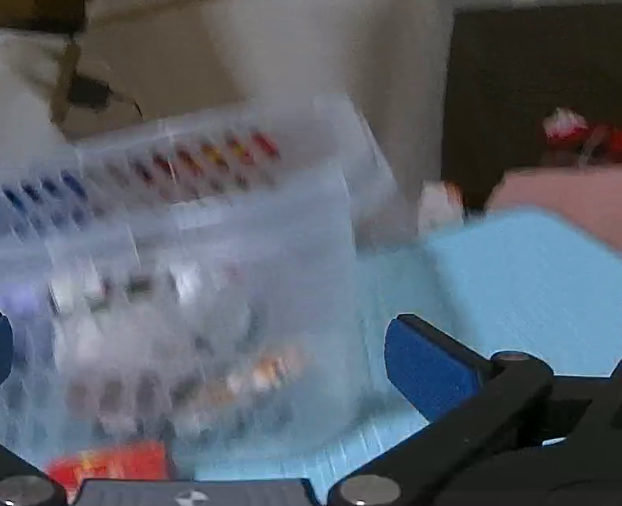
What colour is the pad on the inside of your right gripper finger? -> Dark blue
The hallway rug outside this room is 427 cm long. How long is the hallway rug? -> The hallway rug is 427 cm long.
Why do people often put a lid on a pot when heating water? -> A lid keeps the heat in, so the water boils faster.
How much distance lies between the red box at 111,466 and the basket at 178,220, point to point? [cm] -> roughly 12.2 cm
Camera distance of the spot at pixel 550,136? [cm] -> Depth: 95.3 cm.
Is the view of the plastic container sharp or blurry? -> It is blurry, as if the camera or the container was moving.
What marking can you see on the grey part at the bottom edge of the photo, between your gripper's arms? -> It has a small round marker split into black and white quarters.
